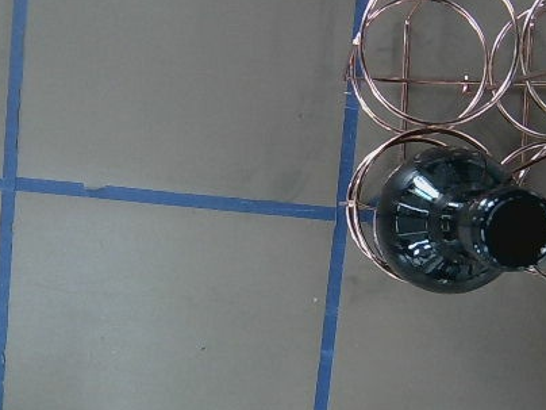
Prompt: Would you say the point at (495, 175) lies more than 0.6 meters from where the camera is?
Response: No.

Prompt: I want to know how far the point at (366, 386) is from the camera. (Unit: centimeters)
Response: Roughly 45.8 centimeters.

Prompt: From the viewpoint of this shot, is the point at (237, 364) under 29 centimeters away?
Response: No.

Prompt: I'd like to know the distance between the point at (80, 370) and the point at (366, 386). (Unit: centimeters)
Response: Roughly 21.6 centimeters.

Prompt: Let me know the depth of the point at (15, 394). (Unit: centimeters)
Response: Roughly 47.5 centimeters.

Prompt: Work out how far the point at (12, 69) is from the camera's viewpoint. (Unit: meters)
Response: Roughly 0.468 meters.

